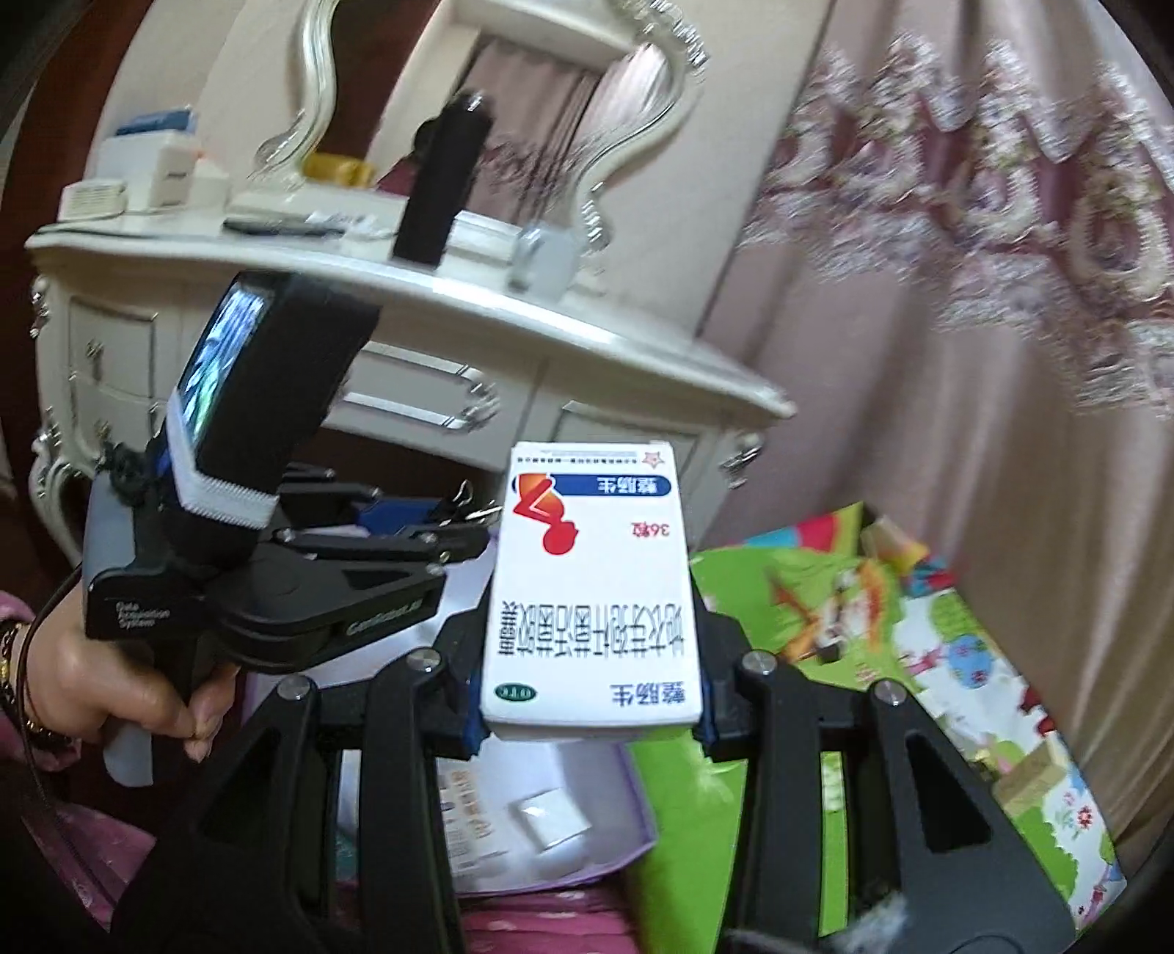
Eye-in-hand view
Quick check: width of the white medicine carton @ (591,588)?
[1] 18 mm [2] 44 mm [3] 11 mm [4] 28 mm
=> [2]
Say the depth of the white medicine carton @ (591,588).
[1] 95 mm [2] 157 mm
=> [1]
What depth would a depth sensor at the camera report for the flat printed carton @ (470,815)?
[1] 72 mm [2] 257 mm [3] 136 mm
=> [2]
